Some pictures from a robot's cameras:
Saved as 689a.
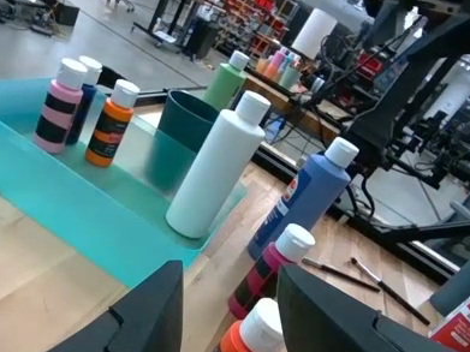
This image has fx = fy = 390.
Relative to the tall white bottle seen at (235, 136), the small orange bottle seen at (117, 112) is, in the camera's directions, 126 millimeters left, 42 millimeters up and 71 millimeters forward.
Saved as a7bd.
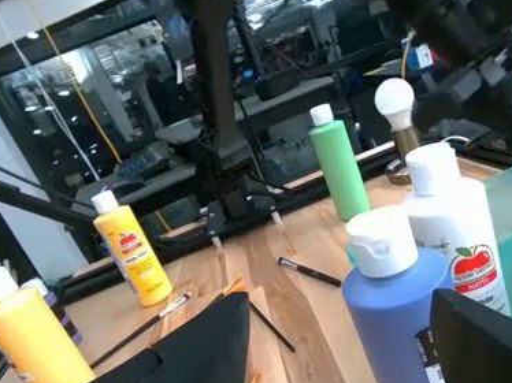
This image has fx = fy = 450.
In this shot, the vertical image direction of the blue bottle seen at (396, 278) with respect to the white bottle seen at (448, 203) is down.
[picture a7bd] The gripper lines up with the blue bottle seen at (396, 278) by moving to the right.
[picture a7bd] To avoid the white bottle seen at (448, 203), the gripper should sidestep left.
